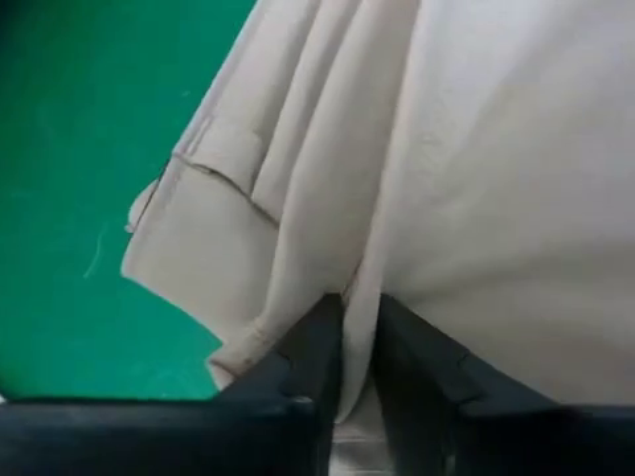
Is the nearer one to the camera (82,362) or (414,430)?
(414,430)

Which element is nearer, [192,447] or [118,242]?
[192,447]

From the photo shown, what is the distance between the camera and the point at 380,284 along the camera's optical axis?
10.8 cm

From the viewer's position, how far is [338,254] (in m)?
0.117

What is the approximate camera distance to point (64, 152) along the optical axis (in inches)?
6.16

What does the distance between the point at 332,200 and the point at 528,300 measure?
57 mm

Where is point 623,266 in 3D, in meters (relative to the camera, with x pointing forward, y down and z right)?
(0.108, 0.007, 0.077)

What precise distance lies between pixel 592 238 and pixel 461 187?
0.035 meters

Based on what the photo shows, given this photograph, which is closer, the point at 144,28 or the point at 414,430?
the point at 414,430

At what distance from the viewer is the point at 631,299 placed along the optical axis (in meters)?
0.107

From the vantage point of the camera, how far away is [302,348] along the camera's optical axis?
0.075 m

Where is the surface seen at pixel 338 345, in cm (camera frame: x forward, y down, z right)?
(8.4, 2.1, 0.4)

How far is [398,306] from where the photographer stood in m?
0.098

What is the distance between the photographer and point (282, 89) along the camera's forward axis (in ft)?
0.414

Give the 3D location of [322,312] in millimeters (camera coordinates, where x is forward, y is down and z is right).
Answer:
(93, 16, 1)

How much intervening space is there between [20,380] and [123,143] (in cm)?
9.0

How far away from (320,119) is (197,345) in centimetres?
7.8

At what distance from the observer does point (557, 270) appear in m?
0.110

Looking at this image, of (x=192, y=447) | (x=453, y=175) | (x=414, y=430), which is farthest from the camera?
(x=453, y=175)

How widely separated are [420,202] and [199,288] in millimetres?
70

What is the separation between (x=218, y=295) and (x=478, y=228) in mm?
76

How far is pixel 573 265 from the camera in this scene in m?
0.110

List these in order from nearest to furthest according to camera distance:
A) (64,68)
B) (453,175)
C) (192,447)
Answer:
1. (192,447)
2. (453,175)
3. (64,68)
